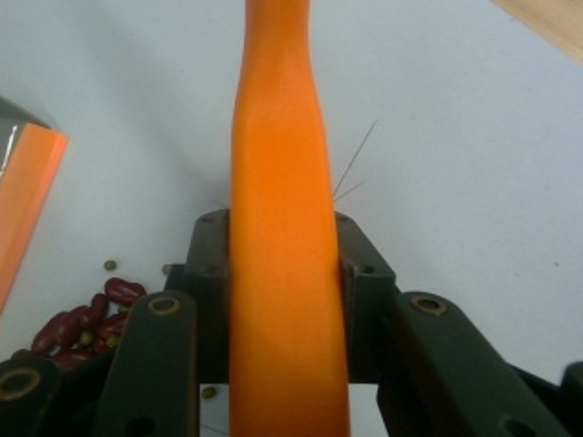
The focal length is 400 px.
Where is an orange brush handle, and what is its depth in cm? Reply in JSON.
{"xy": [288, 358], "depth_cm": 7.5}
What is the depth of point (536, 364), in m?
0.14
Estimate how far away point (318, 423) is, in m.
0.07
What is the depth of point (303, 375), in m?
0.07
